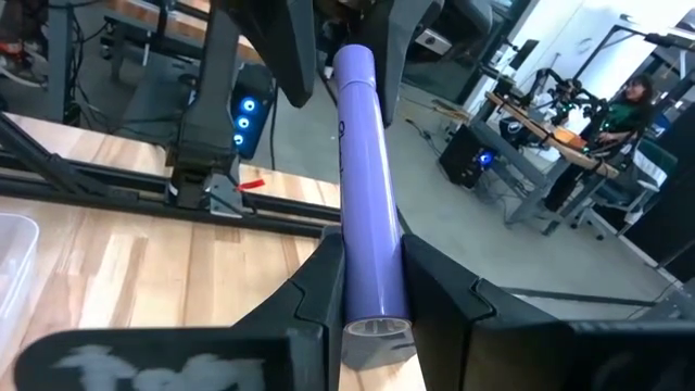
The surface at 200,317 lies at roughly 42 cm from the camera.
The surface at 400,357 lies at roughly 48 cm from the camera.
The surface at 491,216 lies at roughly 324 cm from the camera.
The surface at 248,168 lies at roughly 71 cm from the camera.
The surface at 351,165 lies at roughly 12 cm from the camera.
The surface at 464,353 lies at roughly 6 cm from the camera.
